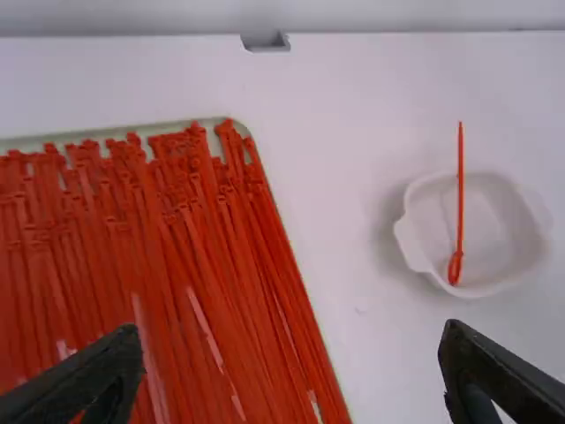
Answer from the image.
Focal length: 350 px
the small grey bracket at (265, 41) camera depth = 46.6cm
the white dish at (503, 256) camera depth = 43.2cm
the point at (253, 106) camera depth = 41.3cm
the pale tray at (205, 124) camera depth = 37.4cm
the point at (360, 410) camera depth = 31.7cm
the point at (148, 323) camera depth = 28.4cm
